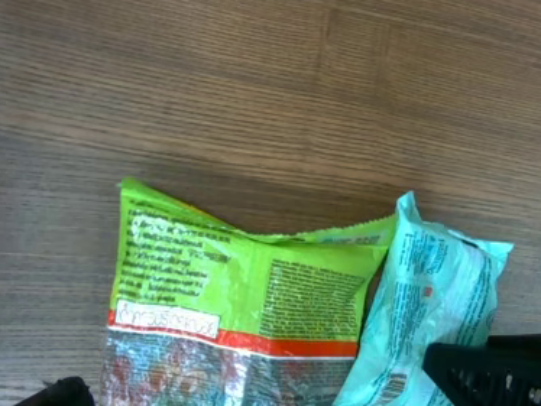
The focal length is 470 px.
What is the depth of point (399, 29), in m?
0.276
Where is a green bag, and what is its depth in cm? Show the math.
Pixel: (229, 335)
Endpoints: (106, 337), (349, 366)
Span in the image = sqrt((349 - 106)**2 + (366 - 337)**2) = 245 px
True span ~ 12.2 cm
Distance from the camera = focal length * true span / span in the image = 470 * 12.2 / 245 = 23.4 cm
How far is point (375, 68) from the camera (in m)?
0.273
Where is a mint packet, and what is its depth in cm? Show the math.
Pixel: (436, 307)
Endpoints: (371, 304), (483, 341)
Span in the image = sqrt((483 - 371)**2 + (341 - 304)**2) = 118 px
True span ~ 6.6 cm
Distance from the camera = focal length * true span / span in the image = 470 * 6.6 / 118 = 26.3 cm
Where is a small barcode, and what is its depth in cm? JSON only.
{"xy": [395, 392], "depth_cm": 24.6}
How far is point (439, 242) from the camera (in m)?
0.248
